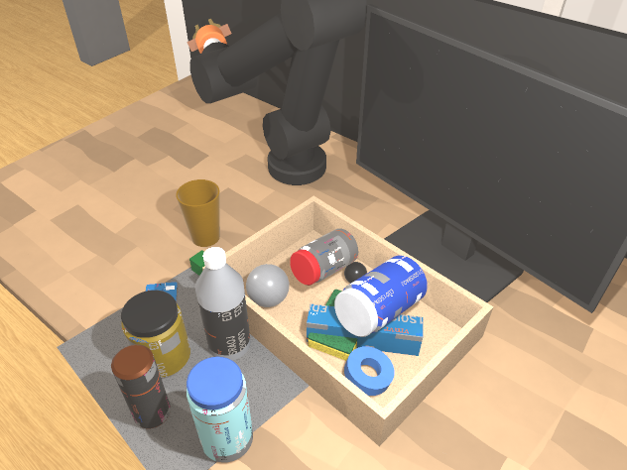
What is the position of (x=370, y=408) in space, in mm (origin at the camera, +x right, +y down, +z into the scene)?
(74, 225, 712)

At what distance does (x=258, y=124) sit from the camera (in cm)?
134.9

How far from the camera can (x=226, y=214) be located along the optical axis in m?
1.103

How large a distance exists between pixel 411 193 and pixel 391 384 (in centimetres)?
36.2

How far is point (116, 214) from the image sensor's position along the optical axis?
110.2 cm

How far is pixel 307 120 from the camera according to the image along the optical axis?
107.6 cm

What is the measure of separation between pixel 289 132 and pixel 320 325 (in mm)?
426

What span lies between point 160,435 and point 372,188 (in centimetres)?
65.0

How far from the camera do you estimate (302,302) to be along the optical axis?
3.059 ft

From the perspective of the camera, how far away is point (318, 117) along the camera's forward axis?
111.7cm

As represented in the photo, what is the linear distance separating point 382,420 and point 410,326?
0.571 feet

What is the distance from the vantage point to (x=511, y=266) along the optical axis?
0.989m

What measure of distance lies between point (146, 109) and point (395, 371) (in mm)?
949

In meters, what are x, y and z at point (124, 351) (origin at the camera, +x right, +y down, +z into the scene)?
(-0.244, 0.150, 0.702)

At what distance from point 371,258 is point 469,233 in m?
0.173

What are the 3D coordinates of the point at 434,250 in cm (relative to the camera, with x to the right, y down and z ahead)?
(22.2, 2.8, 101.7)

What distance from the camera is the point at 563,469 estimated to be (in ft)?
2.398

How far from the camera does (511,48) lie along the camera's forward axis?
94.5cm
